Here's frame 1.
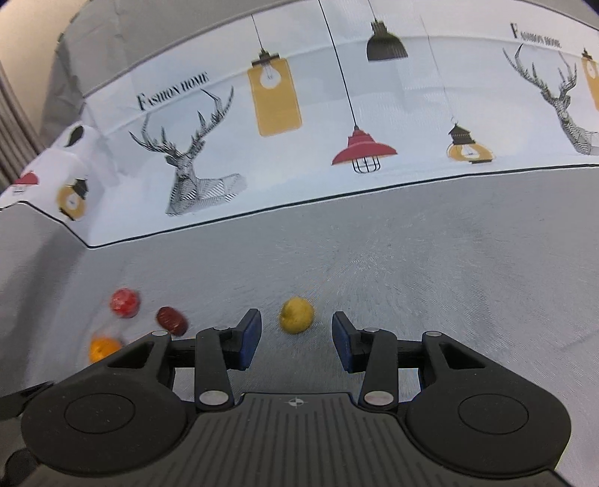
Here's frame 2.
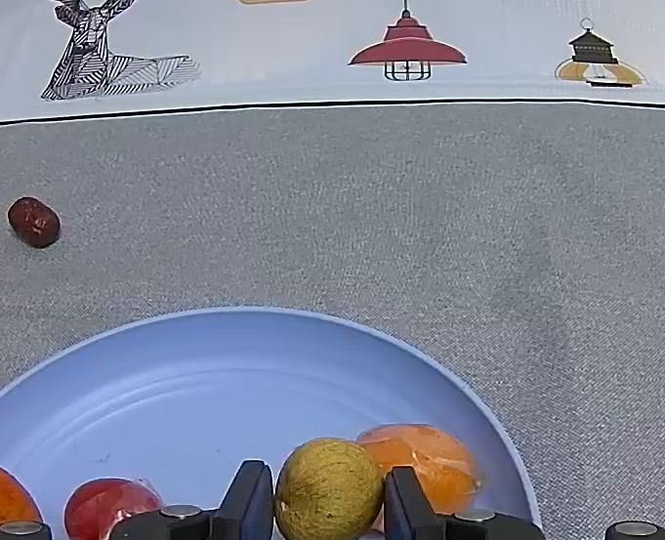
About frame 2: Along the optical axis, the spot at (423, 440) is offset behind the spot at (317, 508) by 7.6 cm.
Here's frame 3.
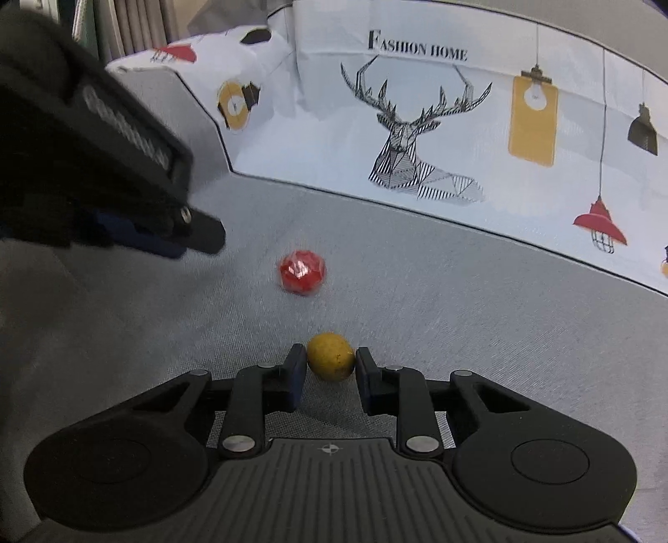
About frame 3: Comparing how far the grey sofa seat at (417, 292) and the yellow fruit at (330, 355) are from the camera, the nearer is the yellow fruit.
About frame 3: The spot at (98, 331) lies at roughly 19.5 cm from the camera.
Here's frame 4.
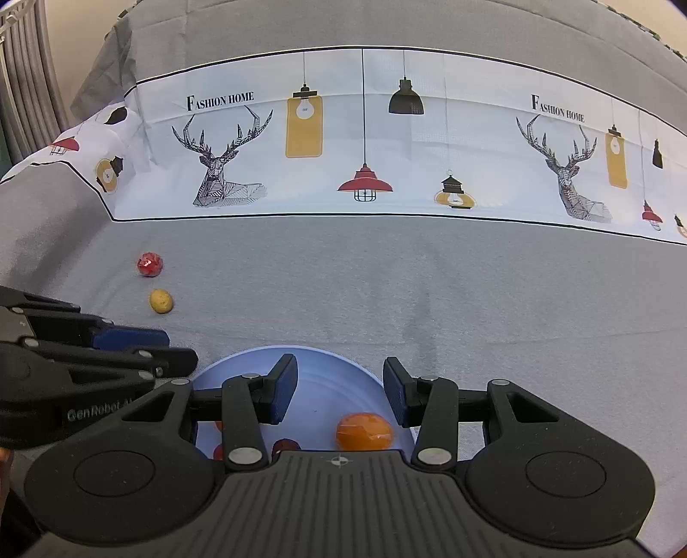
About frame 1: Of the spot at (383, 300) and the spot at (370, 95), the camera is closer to the spot at (383, 300).
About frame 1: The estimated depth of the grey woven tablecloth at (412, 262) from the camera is 21.8 cm.
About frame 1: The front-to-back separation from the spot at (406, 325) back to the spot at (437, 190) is 7.4 cm.
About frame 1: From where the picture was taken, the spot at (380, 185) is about 28.8 cm away.
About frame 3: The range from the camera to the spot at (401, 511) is 3.9 cm.
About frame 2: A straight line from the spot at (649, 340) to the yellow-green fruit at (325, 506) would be 19.7 cm long.
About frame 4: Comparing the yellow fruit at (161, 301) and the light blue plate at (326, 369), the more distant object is the yellow fruit.
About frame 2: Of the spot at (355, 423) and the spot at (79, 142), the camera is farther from the spot at (79, 142).
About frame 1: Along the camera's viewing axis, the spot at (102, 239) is 36.0 cm out.
